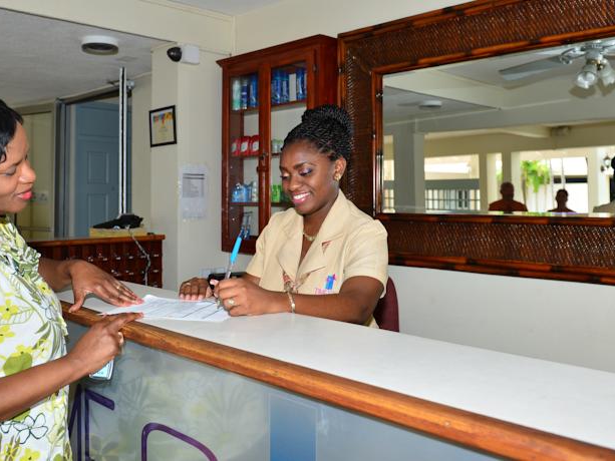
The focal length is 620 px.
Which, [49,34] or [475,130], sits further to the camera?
[49,34]

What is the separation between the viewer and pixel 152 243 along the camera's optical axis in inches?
171

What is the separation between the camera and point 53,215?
21.0ft

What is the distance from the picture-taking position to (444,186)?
342 centimetres

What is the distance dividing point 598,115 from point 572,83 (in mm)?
199

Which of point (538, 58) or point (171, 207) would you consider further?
point (171, 207)

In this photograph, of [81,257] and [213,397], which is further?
[81,257]

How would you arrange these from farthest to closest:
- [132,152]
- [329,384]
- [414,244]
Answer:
1. [132,152]
2. [414,244]
3. [329,384]

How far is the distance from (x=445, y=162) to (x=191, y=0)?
84.3 inches

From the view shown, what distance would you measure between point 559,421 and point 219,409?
0.65m

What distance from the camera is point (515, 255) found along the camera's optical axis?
10.3ft

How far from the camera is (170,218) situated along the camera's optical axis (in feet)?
14.5

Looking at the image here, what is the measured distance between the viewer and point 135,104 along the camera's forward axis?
5408 millimetres

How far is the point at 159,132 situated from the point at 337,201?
298 centimetres

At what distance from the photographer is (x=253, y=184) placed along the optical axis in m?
4.42

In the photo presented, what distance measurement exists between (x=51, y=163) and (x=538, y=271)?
17.0 feet

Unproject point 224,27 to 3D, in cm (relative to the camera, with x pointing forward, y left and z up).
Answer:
(459, 62, 152)

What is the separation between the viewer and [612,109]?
9.43 feet

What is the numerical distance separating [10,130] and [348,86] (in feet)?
9.74

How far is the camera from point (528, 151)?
3.13 metres

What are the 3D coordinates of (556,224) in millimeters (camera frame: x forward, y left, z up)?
(3013, -1196, 27)

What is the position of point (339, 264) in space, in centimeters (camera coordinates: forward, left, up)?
(177, -9, -10)

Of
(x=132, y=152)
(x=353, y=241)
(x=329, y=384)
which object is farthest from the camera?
(x=132, y=152)
